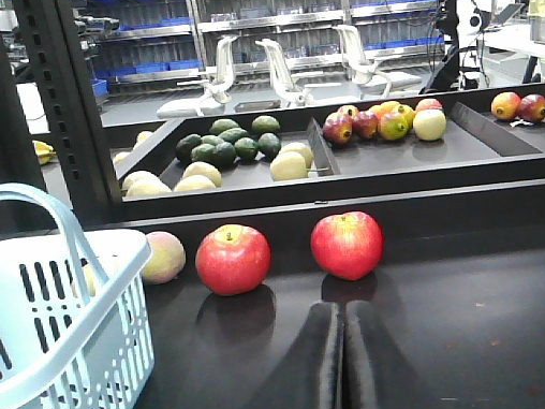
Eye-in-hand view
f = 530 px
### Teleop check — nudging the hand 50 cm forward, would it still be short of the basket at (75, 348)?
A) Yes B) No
B

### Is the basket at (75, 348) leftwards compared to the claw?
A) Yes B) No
A

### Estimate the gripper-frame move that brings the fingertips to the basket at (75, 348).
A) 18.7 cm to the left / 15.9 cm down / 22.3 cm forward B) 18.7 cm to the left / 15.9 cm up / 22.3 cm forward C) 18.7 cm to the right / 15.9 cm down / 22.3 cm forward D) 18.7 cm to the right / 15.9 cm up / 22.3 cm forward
A

